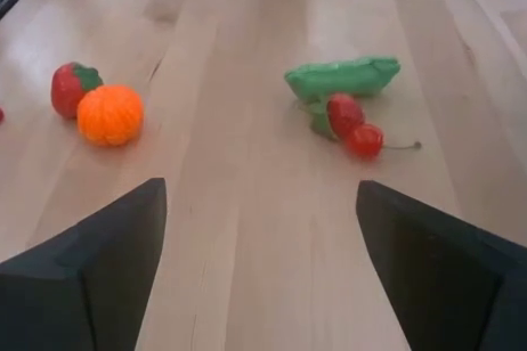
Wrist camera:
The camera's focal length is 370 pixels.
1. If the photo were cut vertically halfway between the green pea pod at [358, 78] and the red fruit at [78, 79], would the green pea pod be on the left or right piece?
right
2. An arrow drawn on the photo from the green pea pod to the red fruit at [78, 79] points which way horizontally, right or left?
left
